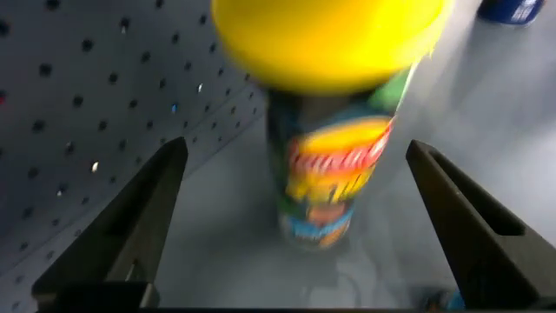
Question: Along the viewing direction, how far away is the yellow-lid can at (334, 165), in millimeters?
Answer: That's 125 millimeters.

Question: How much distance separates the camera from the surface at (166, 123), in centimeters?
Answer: Looks like 25.9 centimeters.

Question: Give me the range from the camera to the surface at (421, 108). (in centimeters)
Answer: 31.4 centimeters from the camera.

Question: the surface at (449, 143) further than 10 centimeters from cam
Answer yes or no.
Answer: Yes

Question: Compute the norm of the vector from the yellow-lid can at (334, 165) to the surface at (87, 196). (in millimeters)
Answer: I get 229 millimeters.

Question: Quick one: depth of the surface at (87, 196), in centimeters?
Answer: Maybe 24.7 centimeters.

